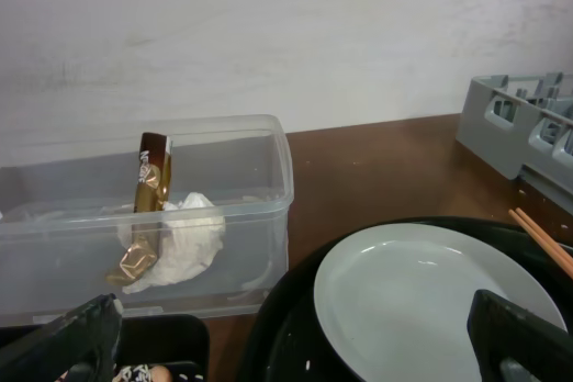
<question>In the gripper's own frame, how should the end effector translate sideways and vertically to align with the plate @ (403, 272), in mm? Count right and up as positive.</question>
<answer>98, -146</answer>
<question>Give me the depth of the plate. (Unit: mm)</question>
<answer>331</answer>
